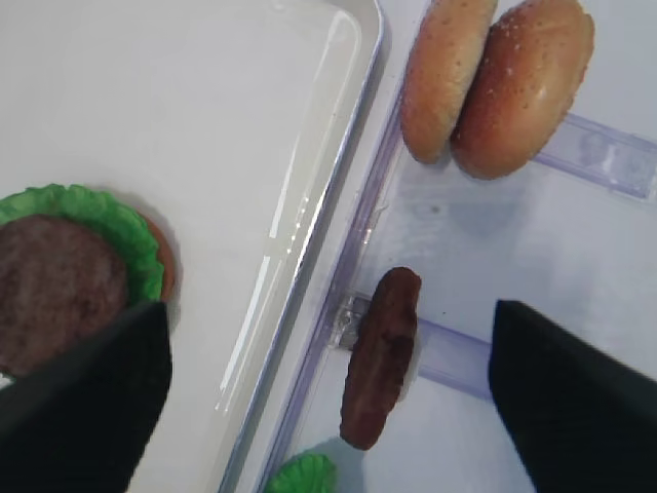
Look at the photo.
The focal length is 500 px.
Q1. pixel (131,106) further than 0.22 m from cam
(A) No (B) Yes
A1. B

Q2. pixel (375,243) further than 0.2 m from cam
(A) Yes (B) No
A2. A

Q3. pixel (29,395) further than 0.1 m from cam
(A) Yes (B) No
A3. B

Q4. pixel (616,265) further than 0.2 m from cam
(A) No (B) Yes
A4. B

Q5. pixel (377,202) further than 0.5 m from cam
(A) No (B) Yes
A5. A

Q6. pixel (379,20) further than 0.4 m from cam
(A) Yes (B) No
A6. B

